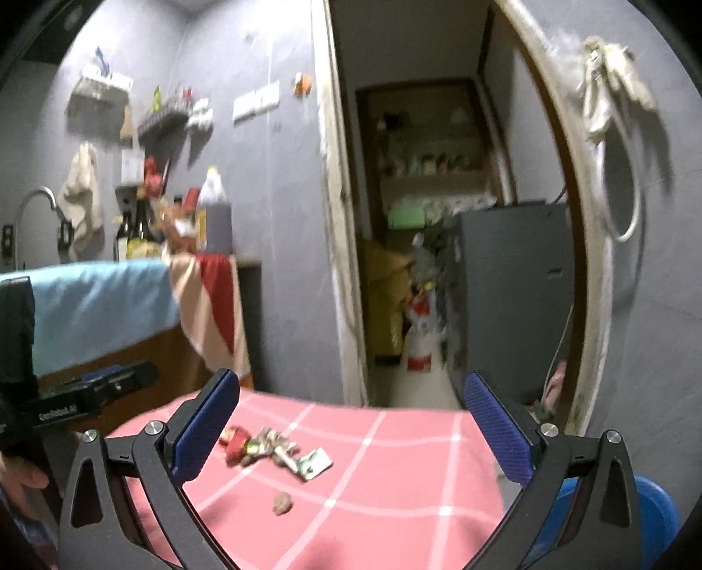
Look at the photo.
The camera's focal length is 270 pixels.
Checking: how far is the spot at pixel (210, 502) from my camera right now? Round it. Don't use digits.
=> Seven inches.
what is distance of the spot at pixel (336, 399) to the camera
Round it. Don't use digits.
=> Twenty-eight inches.
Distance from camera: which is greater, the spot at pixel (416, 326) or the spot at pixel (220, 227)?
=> The spot at pixel (416, 326).
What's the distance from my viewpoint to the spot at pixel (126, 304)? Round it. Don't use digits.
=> Twelve inches.
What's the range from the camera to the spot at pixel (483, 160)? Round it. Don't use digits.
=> Sixty-two inches.
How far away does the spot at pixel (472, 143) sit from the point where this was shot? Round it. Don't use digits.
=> Sixty-two inches.
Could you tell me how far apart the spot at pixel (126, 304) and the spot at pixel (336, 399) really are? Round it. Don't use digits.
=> Twenty-three inches.
